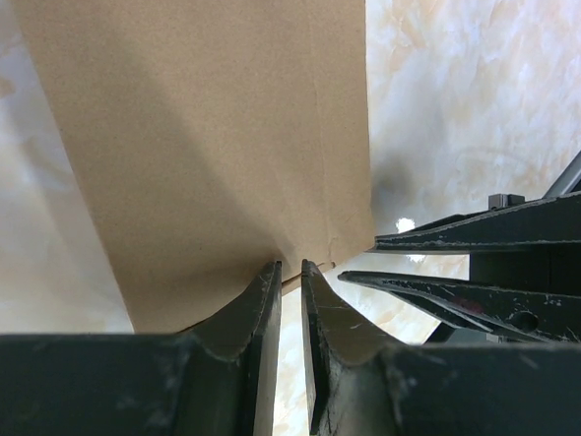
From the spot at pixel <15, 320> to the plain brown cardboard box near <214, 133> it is 9.2 cm.
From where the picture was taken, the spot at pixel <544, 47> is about 27.6 cm away.
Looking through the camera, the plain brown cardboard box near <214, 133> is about 12.2 cm away.
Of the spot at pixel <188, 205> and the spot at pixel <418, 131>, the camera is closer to the spot at pixel <188, 205>.
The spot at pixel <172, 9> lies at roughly 10.9 cm from the camera.
